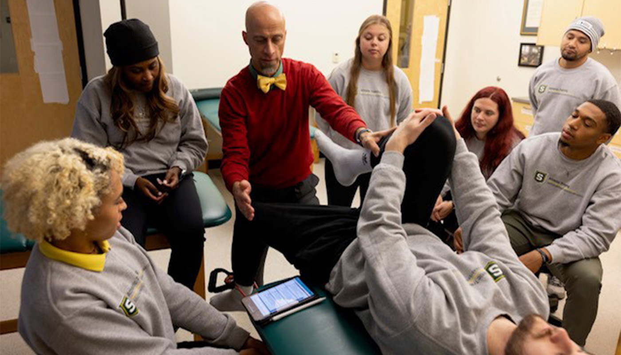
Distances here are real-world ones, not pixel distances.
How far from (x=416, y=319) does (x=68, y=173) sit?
797mm

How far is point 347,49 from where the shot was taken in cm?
475

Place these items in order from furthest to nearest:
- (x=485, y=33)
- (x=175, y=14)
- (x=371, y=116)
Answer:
1. (x=485, y=33)
2. (x=175, y=14)
3. (x=371, y=116)

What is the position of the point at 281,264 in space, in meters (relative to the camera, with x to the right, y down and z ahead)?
(-0.17, 0.52, 2.78)

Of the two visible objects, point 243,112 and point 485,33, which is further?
point 485,33

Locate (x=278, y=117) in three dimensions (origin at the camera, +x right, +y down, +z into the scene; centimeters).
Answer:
(-13, -24, 184)

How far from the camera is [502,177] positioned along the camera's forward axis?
218cm

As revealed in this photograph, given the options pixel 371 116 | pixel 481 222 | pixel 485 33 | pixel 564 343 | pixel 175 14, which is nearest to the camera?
pixel 564 343

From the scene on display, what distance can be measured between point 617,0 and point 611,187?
2524mm

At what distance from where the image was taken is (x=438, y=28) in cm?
540

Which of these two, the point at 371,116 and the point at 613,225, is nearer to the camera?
the point at 613,225

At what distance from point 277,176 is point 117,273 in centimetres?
93

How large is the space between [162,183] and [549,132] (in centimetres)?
250

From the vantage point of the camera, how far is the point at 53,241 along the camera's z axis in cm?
99

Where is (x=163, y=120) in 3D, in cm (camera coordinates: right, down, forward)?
(-61, -23, 190)

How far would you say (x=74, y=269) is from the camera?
1.00 metres

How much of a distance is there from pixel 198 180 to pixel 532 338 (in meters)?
1.57

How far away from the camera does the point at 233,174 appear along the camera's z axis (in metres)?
1.68

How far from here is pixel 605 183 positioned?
194 cm

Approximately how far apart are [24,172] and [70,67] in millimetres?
3369

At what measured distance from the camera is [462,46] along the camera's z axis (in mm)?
5660

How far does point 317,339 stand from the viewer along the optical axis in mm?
1127

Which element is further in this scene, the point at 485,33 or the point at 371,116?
the point at 485,33
